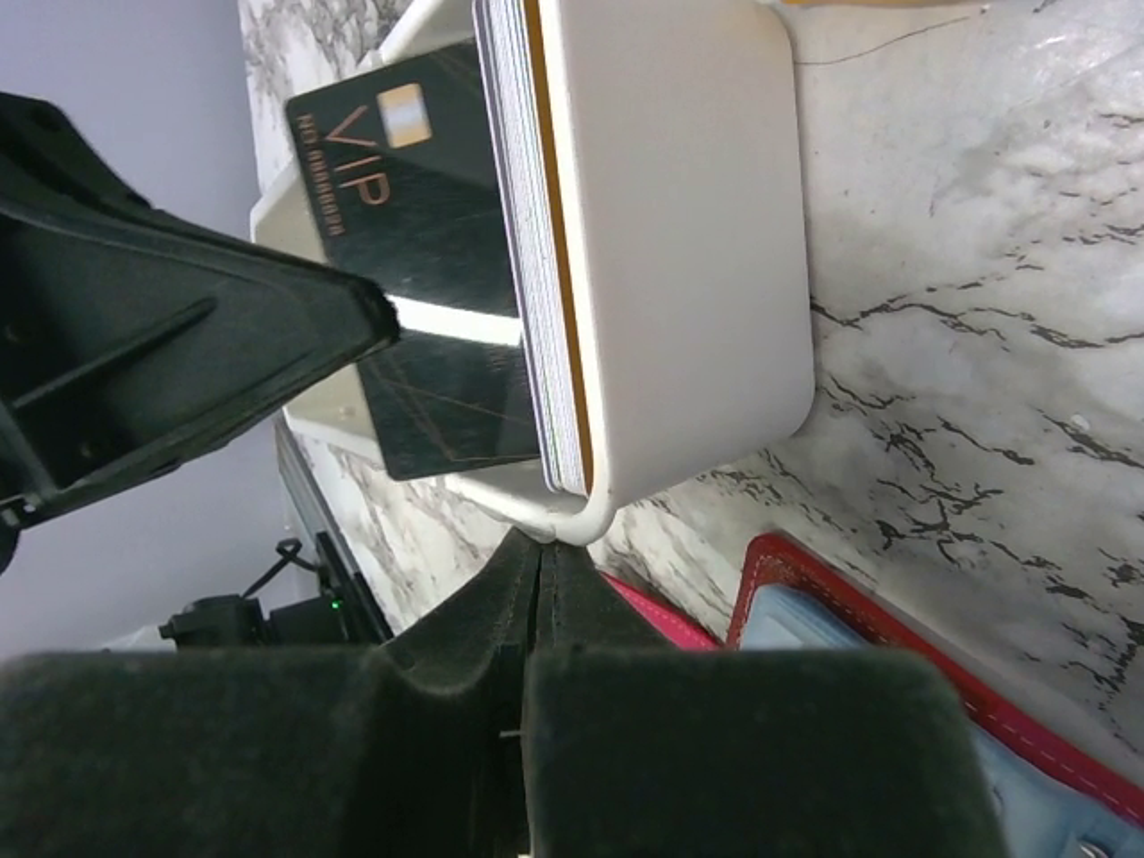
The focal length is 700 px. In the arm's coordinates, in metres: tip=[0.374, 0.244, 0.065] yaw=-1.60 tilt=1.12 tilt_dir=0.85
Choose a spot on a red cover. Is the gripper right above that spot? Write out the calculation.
Red cover: pixel (776, 558)
Spot straight below the gripper: (721, 483)
Error right in the picture ~ 0.022 m
Error up in the picture ~ -0.011 m
Picture right, in the arm's axes = (cos(yaw), sin(yaw)) = (cos(-1.60), sin(-1.60)) = (-0.029, -1.000)
Picture up, in the arm's axes = (-sin(yaw), cos(yaw)) = (1.000, -0.029)
Move = error right * picture right + error up * picture up = 0.022 * (-0.029, -1.000) + (-0.011) * (1.000, -0.029) = (-0.012, -0.022) m
Goal = tip + move = (0.374, 0.244) + (-0.012, -0.022) = (0.362, 0.222) m
Distance to move = sqrt((-0.012)**2 + (-0.022)**2) = 0.025 m
Lined up (within 0.02 m)? 0.025 >= 0.02, so no
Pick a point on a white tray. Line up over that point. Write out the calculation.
White tray: pixel (681, 179)
Spot straight below the gripper: (721, 483)
Error right in the picture ~ 0.031 m (as if seen from straight overhead; perspective puts the point's pixel left of the landing spot)
Error up in the picture ~ 0.068 m
Picture right, in the arm's axes = (cos(yaw), sin(yaw)) = (cos(-1.60), sin(-1.60)) = (-0.029, -1.000)
Picture up, in the arm's axes = (-sin(yaw), cos(yaw)) = (1.000, -0.029)
Move = error right * picture right + error up * picture up = 0.031 * (-0.029, -1.000) + 0.068 * (1.000, -0.029) = (0.067, -0.033) m
Goal = tip + move = (0.374, 0.244) + (0.067, -0.033) = (0.441, 0.211) m
Distance to move = sqrt(0.067**2 + (-0.033)**2) = 0.075 m
Lined up before moving (within 0.02 m)? 0.075 >= 0.02, so no
